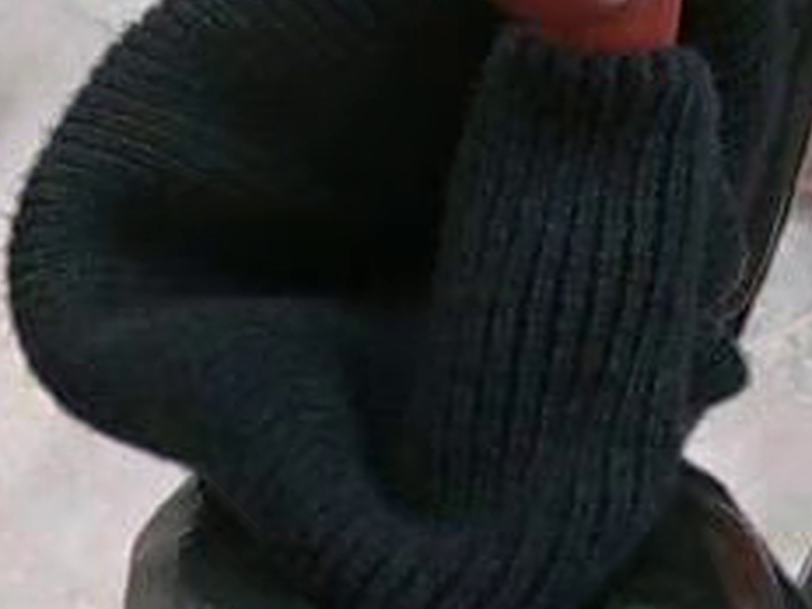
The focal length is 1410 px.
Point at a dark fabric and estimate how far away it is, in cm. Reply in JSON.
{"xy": [502, 204], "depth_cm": 7.0}
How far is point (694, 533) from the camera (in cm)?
7.5
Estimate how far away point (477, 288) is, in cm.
7.1
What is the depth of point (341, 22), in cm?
7.6
